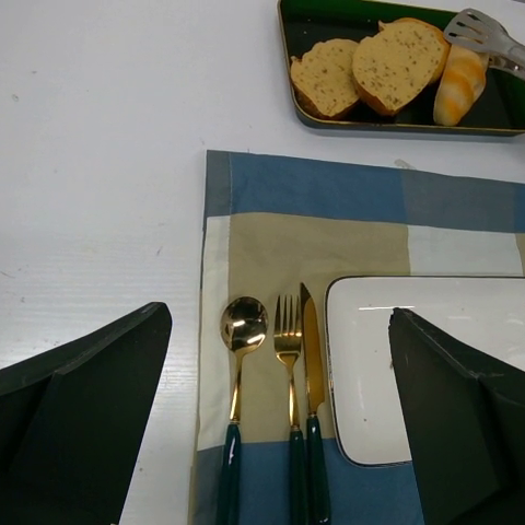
Which side of the fingers is the bread at (322, 76) on, and how far over in m? Answer: Close to 0.032 m to the right.
The bread at (322, 76) — how far ahead of the fingertips along the approach axis in m? Answer: That'd be 0.356 m.
